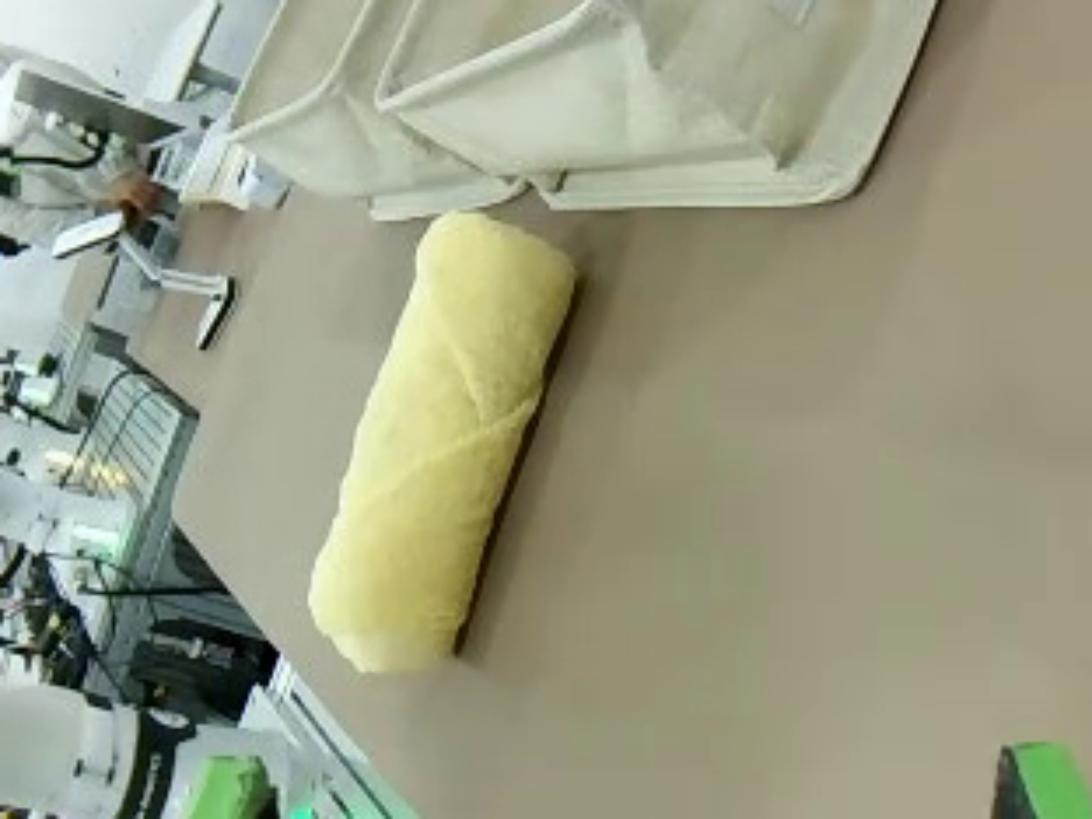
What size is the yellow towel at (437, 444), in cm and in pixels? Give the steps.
Actual size: about 22.1 cm
Edge pixels: (361, 670), (510, 229)
Apparent size = sqrt((510 - 361)^2 + (670 - 229)^2) = 465 px
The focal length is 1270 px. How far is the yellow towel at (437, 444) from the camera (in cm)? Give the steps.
Depth = focal length * actual size / apparent size = 1270 * 22.1 / 465 = 60.4 cm
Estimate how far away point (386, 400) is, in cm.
60.8
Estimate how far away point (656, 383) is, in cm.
55.0
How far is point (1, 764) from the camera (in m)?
0.93
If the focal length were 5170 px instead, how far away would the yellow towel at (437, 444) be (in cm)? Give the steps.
Depth = focal length * actual size / apparent size = 5170 * 22.1 / 465 = 245.7 cm
